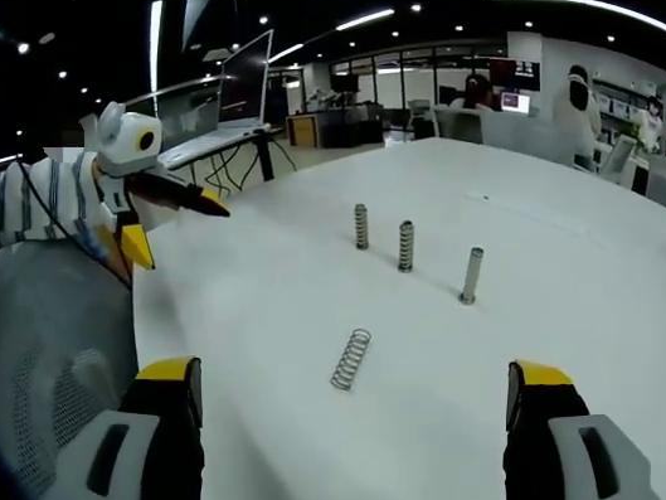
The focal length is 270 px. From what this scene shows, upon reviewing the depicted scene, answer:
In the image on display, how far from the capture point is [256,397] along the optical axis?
0.180 meters

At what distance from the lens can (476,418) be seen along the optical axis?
13.8 cm

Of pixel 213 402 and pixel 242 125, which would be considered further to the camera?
pixel 242 125

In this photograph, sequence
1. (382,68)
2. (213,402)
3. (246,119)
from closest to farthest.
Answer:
(213,402) → (246,119) → (382,68)

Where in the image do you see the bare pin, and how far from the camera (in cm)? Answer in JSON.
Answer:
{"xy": [471, 277], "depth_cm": 22.1}

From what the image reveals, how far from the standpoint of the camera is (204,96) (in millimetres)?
4789

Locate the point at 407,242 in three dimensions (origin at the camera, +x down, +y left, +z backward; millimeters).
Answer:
(-8, -77, -270)

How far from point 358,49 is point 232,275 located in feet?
20.696

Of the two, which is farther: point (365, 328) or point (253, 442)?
point (365, 328)

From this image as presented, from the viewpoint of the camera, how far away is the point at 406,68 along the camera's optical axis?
15.123ft

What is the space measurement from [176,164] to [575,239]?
0.739 m

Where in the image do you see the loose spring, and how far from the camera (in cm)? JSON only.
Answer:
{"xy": [349, 357], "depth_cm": 20.5}

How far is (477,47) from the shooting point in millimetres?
3494

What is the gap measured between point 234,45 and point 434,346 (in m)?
6.198

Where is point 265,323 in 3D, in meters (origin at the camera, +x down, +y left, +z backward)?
(0.072, 0.067, -0.250)

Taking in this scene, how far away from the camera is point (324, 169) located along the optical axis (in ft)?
2.371

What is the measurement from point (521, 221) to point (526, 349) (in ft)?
0.891

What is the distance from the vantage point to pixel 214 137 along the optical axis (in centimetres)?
60.9

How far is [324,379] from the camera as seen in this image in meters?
0.190
